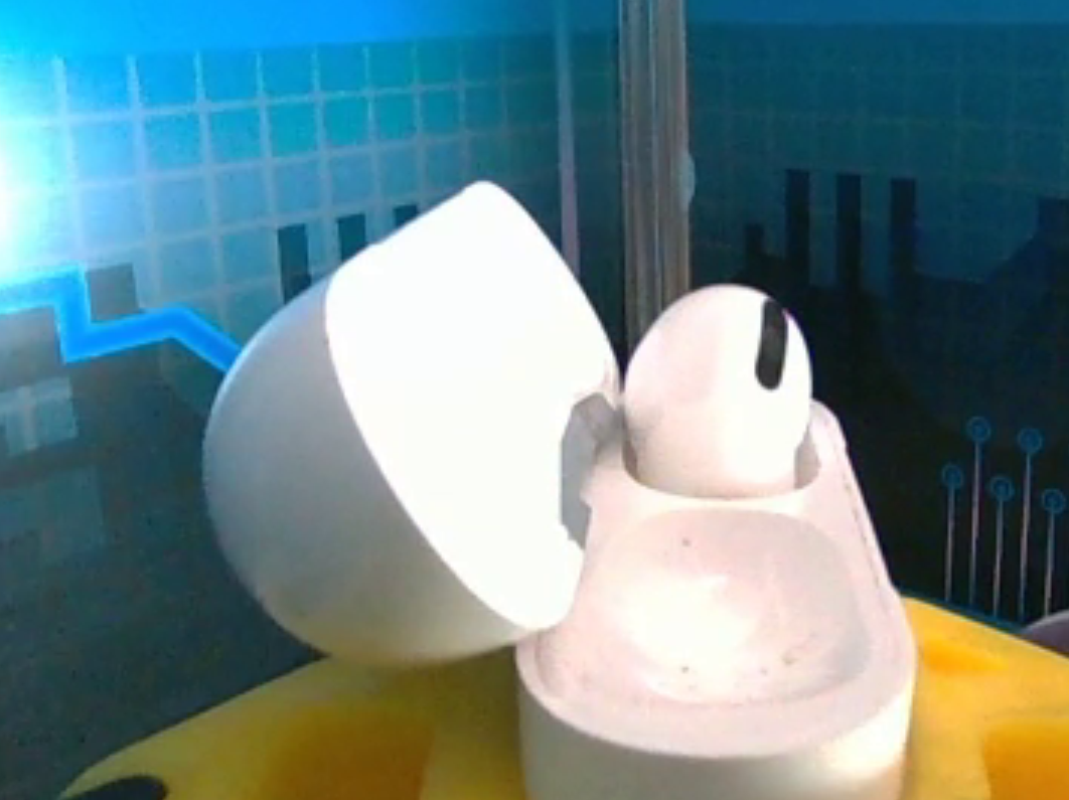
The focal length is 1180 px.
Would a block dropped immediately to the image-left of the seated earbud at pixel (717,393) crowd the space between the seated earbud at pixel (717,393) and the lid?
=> yes
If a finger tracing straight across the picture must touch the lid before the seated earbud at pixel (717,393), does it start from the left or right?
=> left
